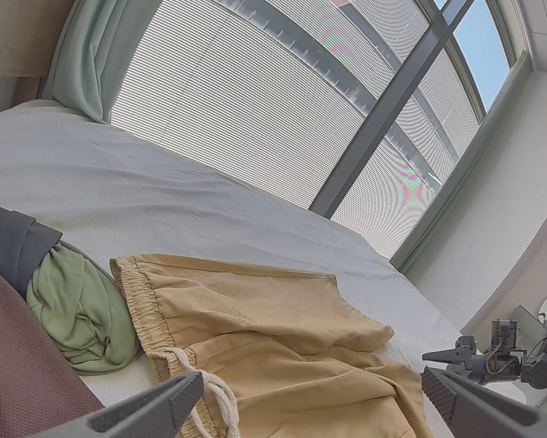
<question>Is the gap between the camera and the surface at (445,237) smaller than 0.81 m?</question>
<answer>no</answer>
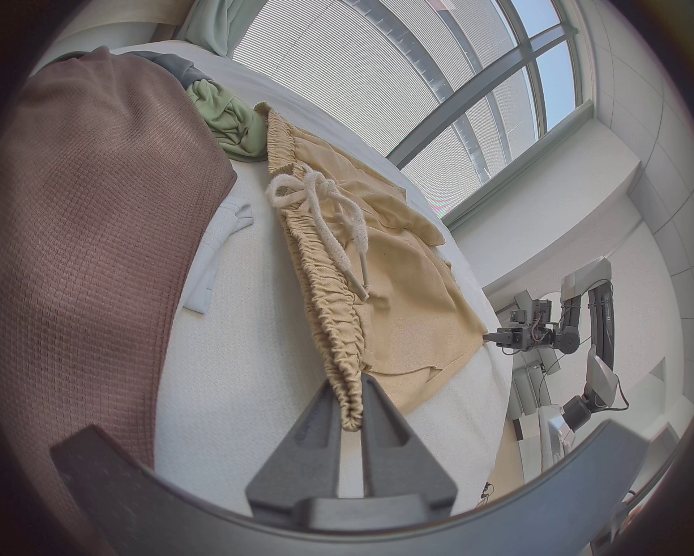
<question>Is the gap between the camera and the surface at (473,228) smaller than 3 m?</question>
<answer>yes</answer>
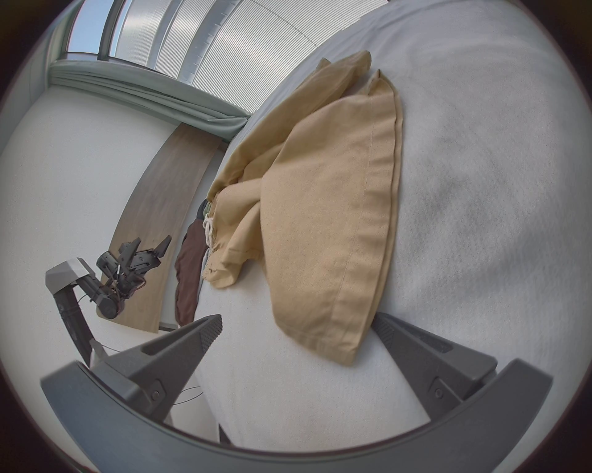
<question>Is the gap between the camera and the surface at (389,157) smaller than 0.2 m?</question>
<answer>yes</answer>
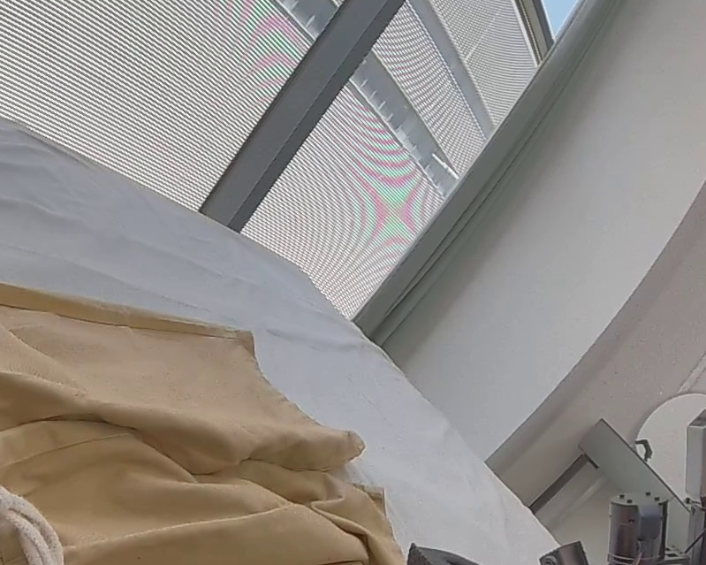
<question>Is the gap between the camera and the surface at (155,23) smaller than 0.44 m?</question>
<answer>no</answer>
